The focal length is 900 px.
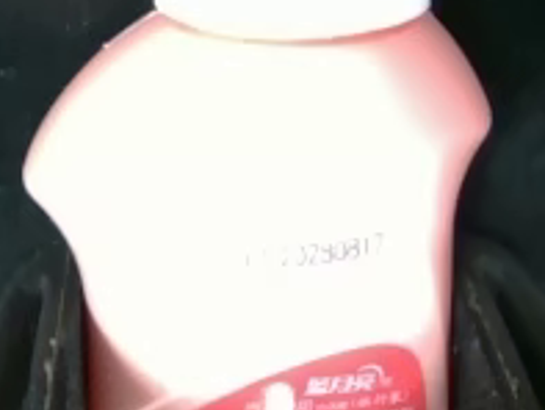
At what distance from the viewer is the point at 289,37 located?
9.3cm

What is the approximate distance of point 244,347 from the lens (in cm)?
9.7

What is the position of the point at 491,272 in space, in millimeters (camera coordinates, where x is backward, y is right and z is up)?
(-108, 25, -8)

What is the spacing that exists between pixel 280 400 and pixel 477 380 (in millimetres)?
22

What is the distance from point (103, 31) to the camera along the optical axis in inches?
4.27

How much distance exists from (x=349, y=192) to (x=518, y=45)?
36 mm

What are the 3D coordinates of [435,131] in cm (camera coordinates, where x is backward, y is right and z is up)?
(-9.8, 1.7, 0.8)

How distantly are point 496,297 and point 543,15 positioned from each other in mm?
36

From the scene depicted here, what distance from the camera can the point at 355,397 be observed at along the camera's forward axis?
101mm

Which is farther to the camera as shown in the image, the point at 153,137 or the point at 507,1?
the point at 507,1

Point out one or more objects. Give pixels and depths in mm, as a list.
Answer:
- pink squeeze bottle [269, 275]: 95 mm

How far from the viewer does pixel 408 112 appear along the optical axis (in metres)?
0.097

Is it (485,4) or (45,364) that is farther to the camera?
(485,4)

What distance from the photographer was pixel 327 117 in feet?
0.308

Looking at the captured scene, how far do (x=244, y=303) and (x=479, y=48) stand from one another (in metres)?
0.046

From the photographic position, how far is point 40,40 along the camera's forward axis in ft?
0.355

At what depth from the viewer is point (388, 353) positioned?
10.1 centimetres
